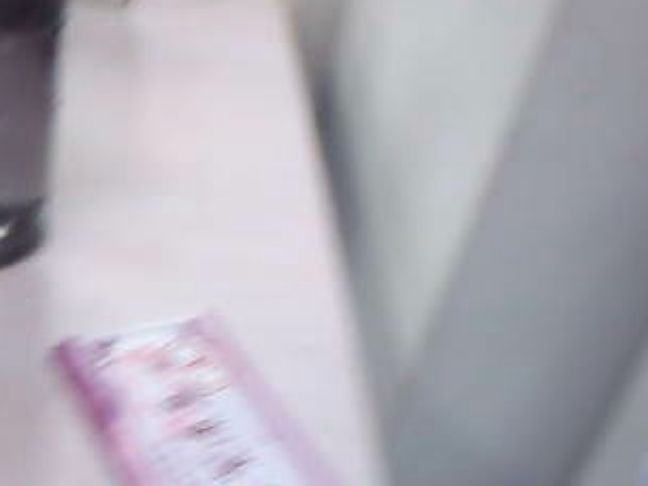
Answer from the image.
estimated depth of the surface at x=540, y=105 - 33.7 centimeters
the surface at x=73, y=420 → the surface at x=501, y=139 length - 17.7 centimeters
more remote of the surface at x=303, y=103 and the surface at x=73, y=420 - The surface at x=303, y=103
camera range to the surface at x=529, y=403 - 41.3 centimeters
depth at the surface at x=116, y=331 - 34.7 centimeters
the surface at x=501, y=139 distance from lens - 34.9 centimeters
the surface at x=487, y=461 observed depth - 43.0 centimeters
